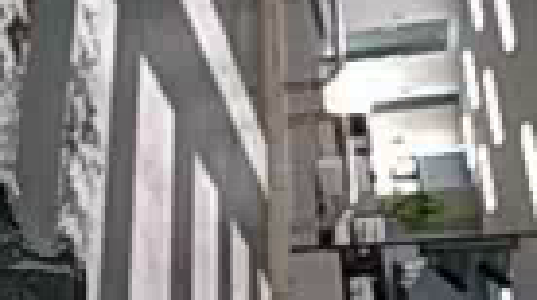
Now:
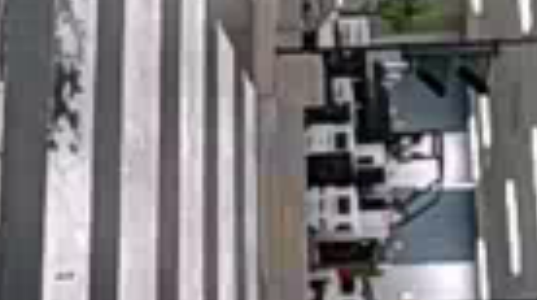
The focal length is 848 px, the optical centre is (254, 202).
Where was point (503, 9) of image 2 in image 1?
[518, 205]
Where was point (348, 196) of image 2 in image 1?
out of view
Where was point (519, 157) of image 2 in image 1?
out of view
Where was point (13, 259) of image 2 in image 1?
out of view
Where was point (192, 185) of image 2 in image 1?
out of view
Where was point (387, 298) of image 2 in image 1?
out of view
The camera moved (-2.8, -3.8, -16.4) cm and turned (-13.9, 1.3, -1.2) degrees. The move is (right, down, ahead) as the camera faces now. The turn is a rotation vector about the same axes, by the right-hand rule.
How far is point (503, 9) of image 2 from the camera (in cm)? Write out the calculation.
Same point in image 1: (518, 205)
Lens distortion: small
With the camera's turn undone = (518, 205) rotated by (13.9, -1.3, 1.2) degrees = (506, 2)
Disparity in y = 2 − 9 = -7 px, too small to triangulate
Estimated depth ≈ 907.1 cm
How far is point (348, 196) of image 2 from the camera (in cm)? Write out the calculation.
Same point in image 1: out of view, so can't triangulate
Estimated depth ≈ 992.9 cm
